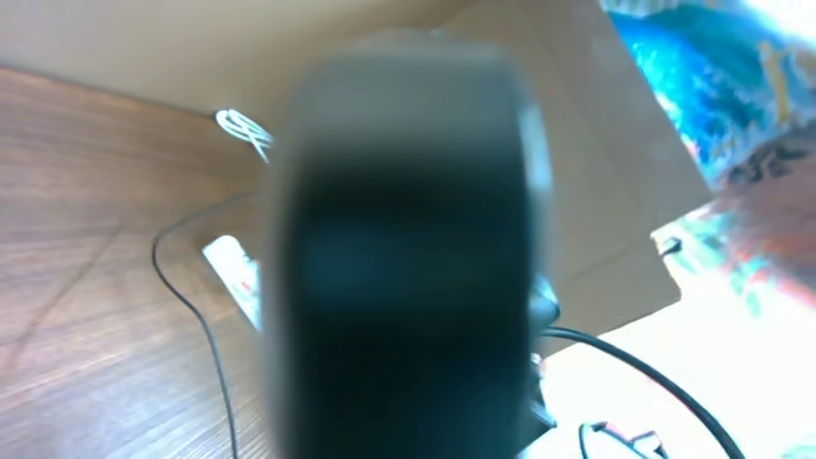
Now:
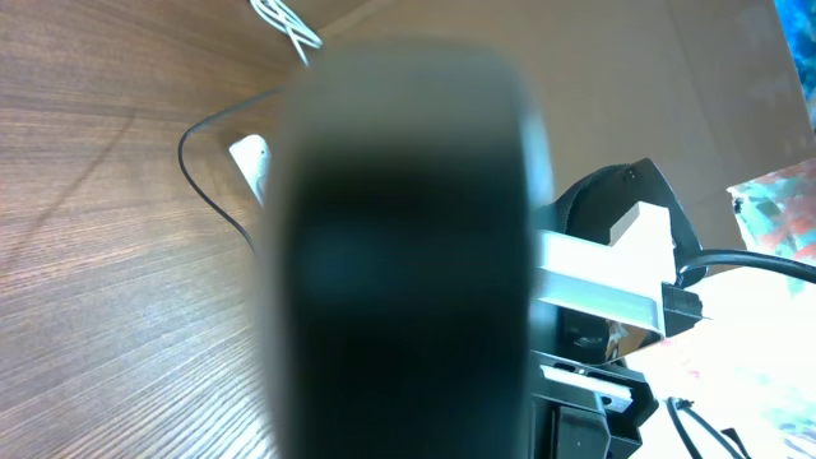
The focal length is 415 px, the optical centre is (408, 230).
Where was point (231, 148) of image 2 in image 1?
[205, 250]
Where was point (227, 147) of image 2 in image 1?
[201, 249]
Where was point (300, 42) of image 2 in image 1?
[262, 147]
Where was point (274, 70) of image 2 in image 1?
[240, 176]
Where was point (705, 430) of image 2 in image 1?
[623, 444]
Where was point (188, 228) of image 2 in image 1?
[169, 328]
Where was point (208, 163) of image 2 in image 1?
[184, 266]
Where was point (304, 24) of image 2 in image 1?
[265, 131]
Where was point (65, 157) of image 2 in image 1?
[59, 278]
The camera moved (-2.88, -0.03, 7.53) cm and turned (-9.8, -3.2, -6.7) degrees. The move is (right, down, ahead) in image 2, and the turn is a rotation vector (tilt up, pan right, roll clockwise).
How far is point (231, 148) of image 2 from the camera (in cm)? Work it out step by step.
In image 1: (205, 250)
Lens distortion: small
With the camera's turn undone = (205, 250) rotated by (9.8, 3.2, 6.7) degrees = (234, 157)
Parallax in y = 157 - 148 = 9 px, too small to triangulate
Depth ≈ 56.9 cm
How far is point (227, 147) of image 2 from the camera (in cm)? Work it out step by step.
In image 1: (201, 249)
Lens distortion: small
With the camera's turn undone = (201, 249) rotated by (9.8, 3.2, 6.7) degrees = (230, 156)
Parallax in y = 156 - 147 = 9 px, too small to triangulate
Depth ≈ 56.6 cm
